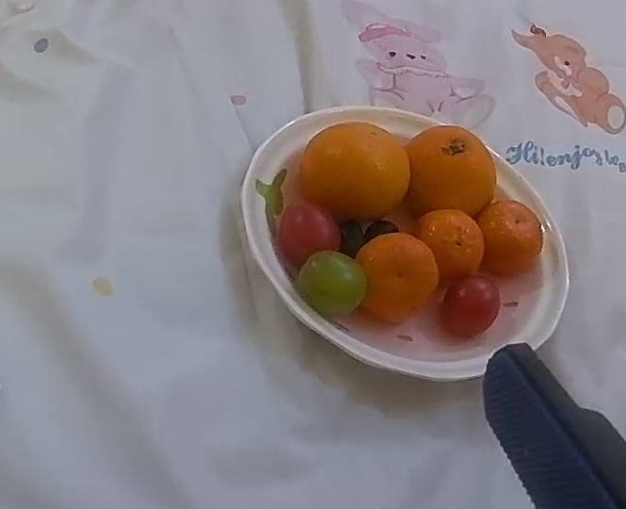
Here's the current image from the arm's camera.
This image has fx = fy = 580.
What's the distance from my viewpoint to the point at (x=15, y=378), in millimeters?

217 millimeters

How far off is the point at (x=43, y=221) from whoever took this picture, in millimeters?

260 millimeters

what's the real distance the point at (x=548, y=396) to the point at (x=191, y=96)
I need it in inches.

12.3 inches

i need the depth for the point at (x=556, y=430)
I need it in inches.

3.4 inches

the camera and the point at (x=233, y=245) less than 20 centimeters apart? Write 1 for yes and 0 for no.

0

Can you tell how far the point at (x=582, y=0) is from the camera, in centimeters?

59.1 centimeters

